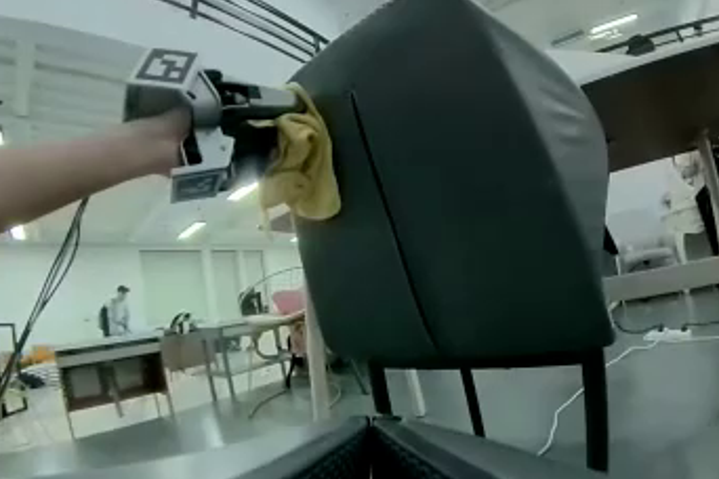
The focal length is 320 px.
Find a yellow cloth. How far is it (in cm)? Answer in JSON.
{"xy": [301, 181], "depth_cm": 38.4}
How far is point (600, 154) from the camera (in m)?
0.281
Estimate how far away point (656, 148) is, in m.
0.594
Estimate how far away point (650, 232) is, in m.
2.642
